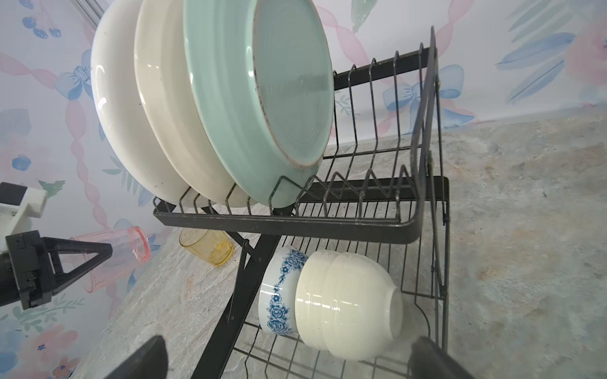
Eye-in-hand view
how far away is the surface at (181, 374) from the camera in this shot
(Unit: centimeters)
~40.5 cm
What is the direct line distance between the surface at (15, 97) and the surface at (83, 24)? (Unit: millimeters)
~243 mm
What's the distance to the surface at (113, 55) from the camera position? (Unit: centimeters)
~19.0 cm
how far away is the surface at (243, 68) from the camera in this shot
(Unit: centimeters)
~16.3 cm
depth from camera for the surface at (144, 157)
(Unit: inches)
~8.4 in
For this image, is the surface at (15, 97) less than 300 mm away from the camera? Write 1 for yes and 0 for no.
0
